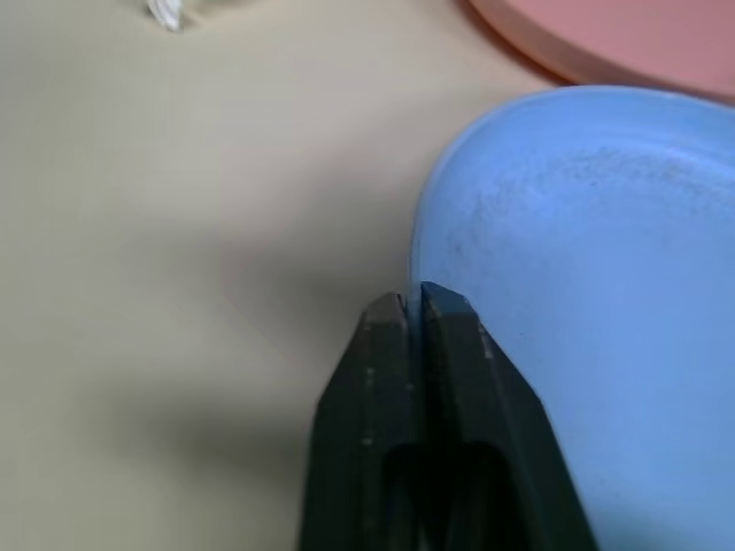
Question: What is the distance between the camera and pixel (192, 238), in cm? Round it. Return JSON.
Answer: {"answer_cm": 14}

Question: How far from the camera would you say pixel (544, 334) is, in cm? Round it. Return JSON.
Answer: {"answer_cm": 12}

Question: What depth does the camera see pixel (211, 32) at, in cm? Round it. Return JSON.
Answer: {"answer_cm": 18}

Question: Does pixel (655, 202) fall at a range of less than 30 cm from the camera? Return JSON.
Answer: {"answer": true}

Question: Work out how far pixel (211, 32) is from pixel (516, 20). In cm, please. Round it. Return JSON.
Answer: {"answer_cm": 13}

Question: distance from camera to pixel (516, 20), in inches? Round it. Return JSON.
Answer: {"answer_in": 7}

